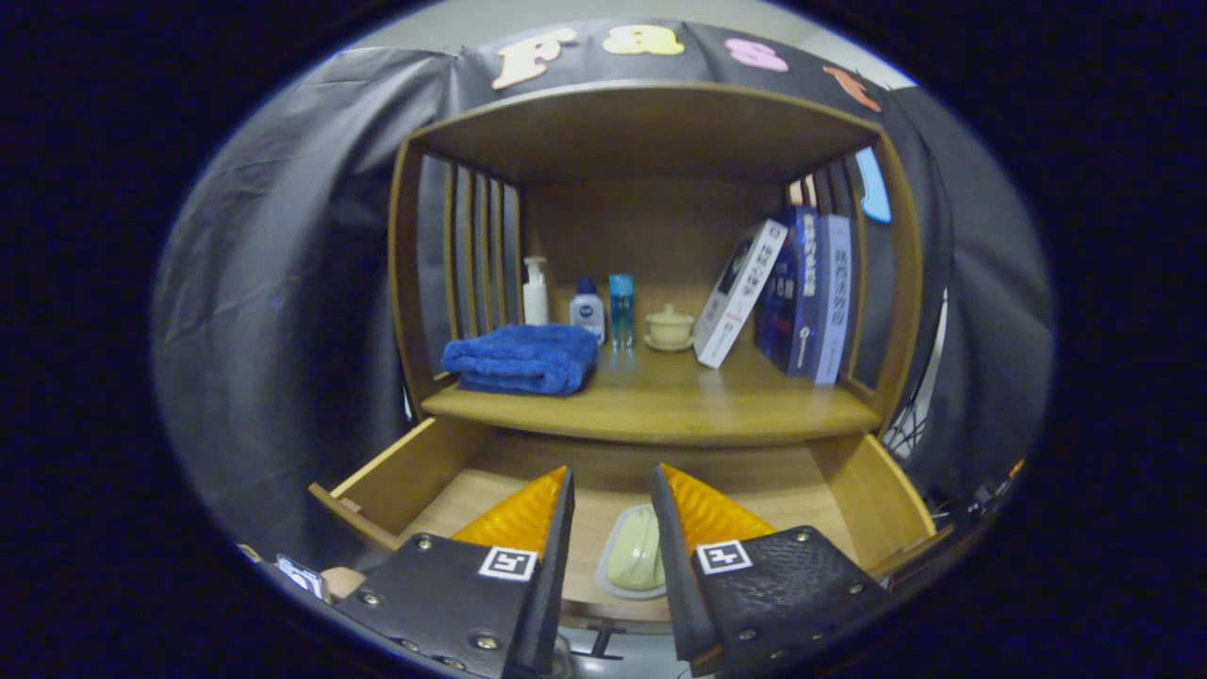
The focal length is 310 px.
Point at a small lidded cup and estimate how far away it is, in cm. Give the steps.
Pixel: (670, 326)
Edges: (646, 323), (691, 332)
Apparent span = √((691 - 646)² + (332 - 323)²) = 46 px
Real span ≈ 7.6 cm
Depth = focal length × real span / apparent span = 310 × 7.6 / 46 = 51.2 cm
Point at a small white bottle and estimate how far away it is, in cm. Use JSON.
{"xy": [586, 309], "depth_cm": 53.4}
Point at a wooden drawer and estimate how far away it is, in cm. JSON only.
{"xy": [405, 476], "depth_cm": 26.3}
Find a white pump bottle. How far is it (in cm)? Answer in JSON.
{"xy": [536, 292], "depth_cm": 52.8}
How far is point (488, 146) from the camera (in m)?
0.307
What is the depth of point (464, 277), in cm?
40.8
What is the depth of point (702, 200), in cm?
49.9
